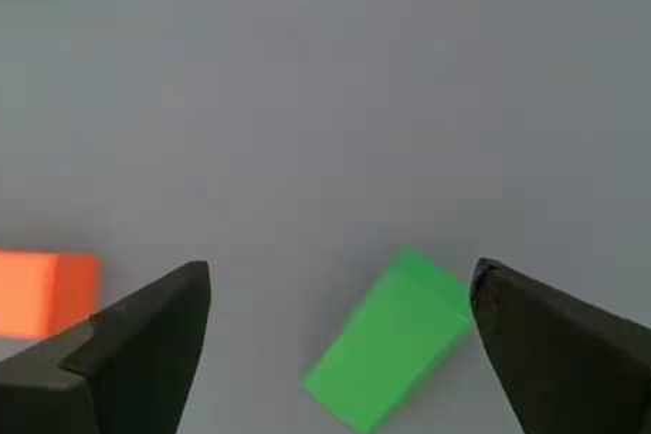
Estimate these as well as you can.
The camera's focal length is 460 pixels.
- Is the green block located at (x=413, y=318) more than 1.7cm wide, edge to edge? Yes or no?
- Yes
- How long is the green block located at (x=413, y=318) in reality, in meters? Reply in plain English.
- Lengthwise, the green block located at (x=413, y=318) comes in at around 0.061m.
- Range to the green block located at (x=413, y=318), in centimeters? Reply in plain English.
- Along the camera's viewing axis, the green block located at (x=413, y=318) is 14.7cm out.
